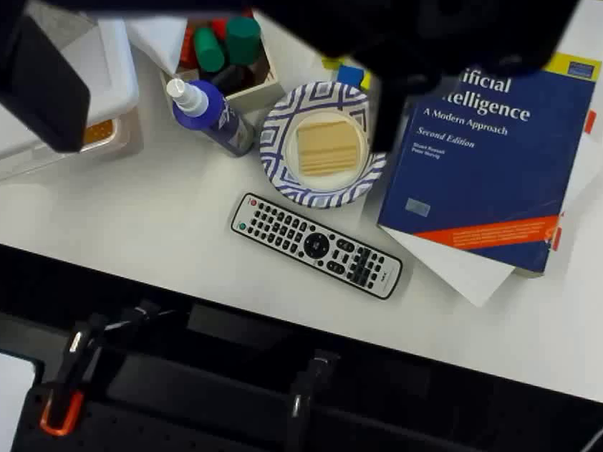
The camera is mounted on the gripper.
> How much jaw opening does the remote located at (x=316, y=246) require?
4.9 centimetres wide.
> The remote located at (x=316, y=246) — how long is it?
Around 20.6 centimetres long.
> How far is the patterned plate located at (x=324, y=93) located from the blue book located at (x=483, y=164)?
Roughly 20.1 centimetres in a straight line.
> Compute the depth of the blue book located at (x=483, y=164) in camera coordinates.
The blue book located at (x=483, y=164) sits about 56.8 centimetres away.
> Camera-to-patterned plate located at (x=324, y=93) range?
Approximately 62.7 centimetres.
